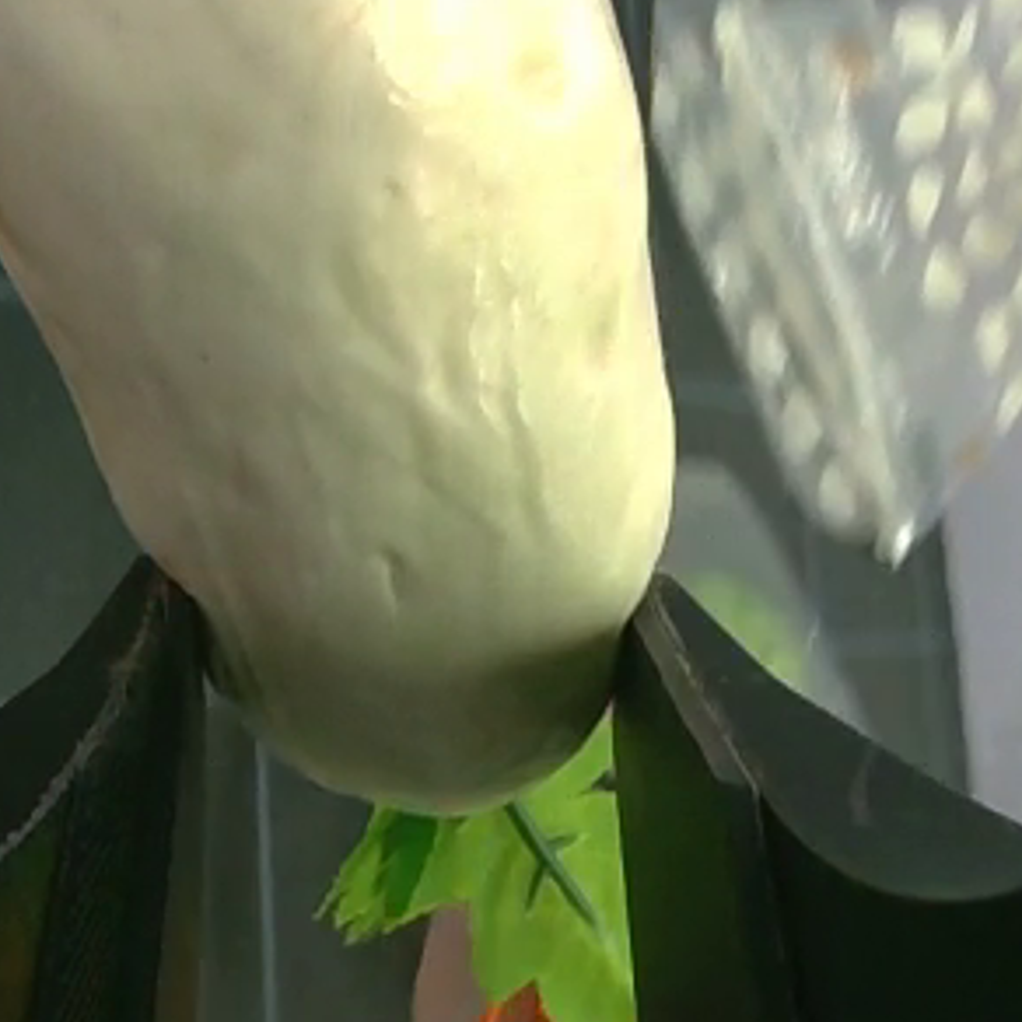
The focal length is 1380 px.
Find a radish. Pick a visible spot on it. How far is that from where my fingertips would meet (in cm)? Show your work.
Where the fingertips would meet: pixel (423, 603), depth ~ 14.9 cm
Radish: pixel (281, 183), depth ~ 9.6 cm
Forward = object depth - fingertip depth = 9.6 - 14.9 = -5.3 cm
Right of the fingertips ~ -0.9 cm
Down from the fingertips ~ -3.6 cm
Straight-line distance = sqrt(forward**2 + right**2 + down**2) = sqrt((-5.3)**2 + (-0.9)**2 + (-3.6)**2) = 6.5 cm
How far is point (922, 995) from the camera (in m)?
0.054
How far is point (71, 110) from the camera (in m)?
0.093
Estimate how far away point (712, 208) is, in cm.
59.3
